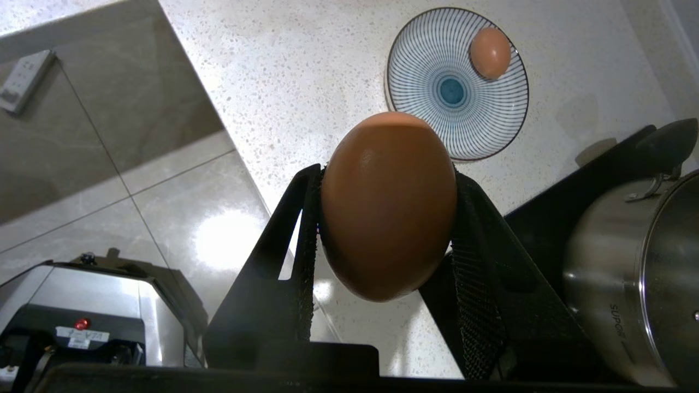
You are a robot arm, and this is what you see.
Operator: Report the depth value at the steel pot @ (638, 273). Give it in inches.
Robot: That's 12.6 in.
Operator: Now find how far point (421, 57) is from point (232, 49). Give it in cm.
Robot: Straight line: 20.5 cm.
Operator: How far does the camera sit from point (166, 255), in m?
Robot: It's about 1.105 m away.
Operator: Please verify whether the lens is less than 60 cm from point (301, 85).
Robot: Yes
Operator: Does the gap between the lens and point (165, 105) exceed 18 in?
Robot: Yes
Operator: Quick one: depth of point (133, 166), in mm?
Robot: Close to 1087 mm.
